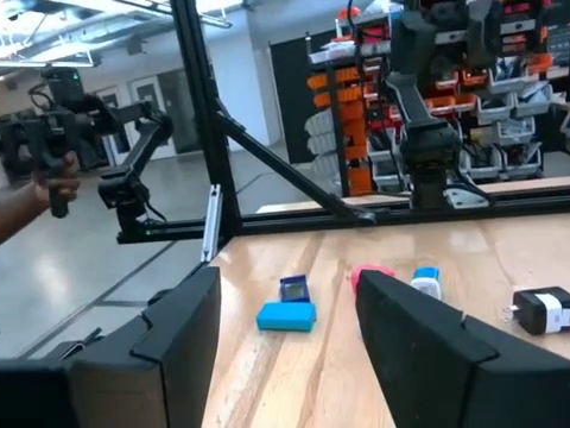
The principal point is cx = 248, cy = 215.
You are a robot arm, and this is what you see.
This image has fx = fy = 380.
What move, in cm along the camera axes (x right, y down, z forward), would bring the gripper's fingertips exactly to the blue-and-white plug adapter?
(18.2, 5.0, 30.6)
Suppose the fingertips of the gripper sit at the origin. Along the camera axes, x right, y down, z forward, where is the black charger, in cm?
(24.6, 6.2, 21.9)
